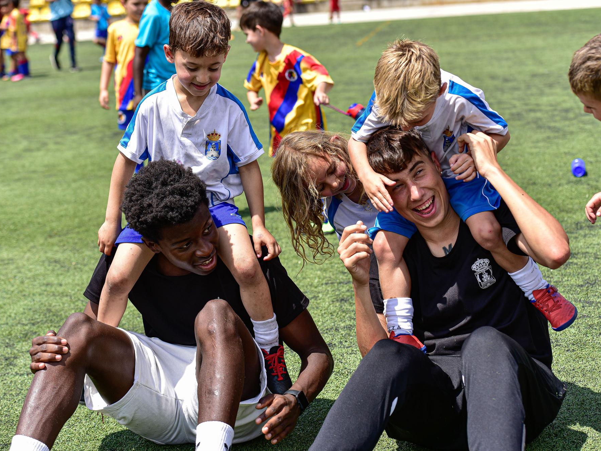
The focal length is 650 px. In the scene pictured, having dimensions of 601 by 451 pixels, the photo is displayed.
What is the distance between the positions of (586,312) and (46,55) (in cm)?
2165

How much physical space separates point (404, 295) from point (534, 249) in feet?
1.76

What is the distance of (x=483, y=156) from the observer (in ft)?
8.10

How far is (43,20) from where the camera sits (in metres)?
29.8

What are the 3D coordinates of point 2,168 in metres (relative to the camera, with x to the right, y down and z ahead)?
(-3.71, -0.71, 8.14)

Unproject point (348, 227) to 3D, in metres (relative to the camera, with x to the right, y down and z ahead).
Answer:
(0.18, 0.01, 2.39)

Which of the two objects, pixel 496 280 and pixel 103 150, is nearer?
pixel 496 280

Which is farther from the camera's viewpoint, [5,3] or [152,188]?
[5,3]

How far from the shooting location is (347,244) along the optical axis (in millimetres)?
2342

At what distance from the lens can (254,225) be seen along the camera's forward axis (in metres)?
2.97

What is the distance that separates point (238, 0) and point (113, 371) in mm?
28374

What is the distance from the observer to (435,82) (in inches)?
105

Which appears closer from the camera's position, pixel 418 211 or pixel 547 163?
pixel 418 211

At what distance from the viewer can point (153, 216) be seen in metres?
2.50

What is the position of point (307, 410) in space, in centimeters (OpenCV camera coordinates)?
(3, 83, 290)

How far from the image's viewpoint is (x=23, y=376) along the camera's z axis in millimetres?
3387

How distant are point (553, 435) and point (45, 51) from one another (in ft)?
77.8

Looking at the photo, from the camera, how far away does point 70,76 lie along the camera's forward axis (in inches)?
636

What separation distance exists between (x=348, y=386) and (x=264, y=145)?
20.8ft

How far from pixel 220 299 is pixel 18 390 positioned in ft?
4.49

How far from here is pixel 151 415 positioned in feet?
8.26

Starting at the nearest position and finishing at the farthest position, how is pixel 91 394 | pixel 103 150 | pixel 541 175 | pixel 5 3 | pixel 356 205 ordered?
1. pixel 91 394
2. pixel 356 205
3. pixel 541 175
4. pixel 103 150
5. pixel 5 3

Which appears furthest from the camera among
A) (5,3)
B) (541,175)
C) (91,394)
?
(5,3)
